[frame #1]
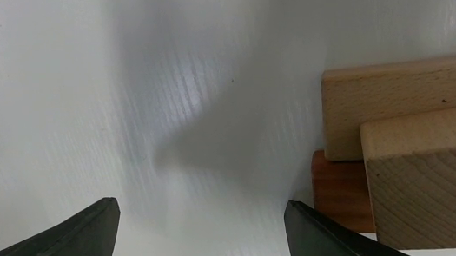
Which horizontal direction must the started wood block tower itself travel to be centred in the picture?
left

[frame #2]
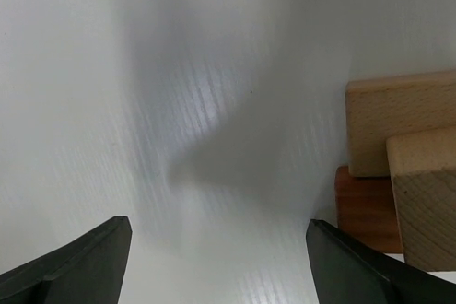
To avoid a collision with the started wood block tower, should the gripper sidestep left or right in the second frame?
left

